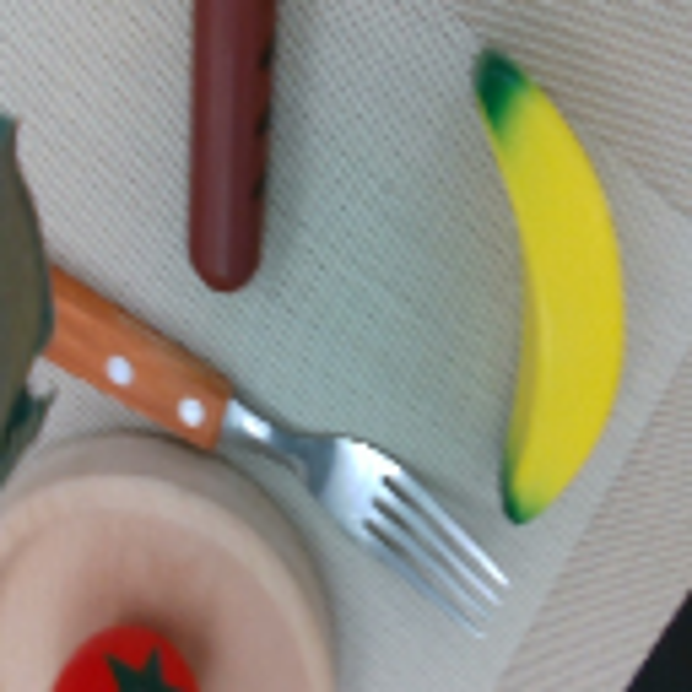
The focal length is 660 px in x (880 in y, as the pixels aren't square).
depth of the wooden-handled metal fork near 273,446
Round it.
19 centimeters.

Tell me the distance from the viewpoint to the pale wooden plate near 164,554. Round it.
19 centimeters.

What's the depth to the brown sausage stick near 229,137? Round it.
16 centimeters.

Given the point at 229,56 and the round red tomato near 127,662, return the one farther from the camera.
The round red tomato near 127,662.

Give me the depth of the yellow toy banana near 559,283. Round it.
17 centimeters.

